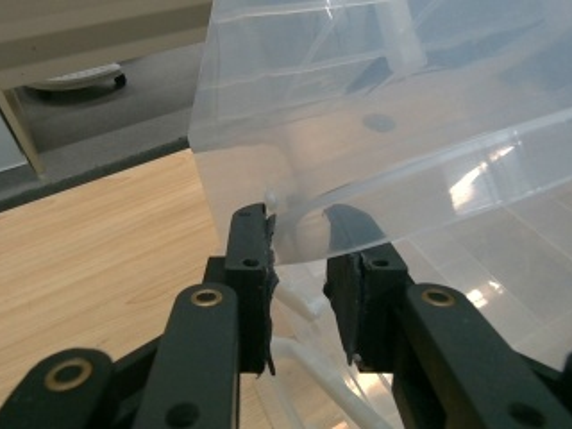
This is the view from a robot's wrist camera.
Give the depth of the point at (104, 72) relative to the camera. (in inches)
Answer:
65.2 in
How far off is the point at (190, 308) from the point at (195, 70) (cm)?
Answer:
201.3 cm
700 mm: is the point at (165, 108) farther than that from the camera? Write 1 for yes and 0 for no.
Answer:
1
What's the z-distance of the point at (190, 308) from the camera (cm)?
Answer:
6.7 cm
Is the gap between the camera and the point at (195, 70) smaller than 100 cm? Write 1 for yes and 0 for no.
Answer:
0
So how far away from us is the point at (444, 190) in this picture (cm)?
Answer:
8.5 cm
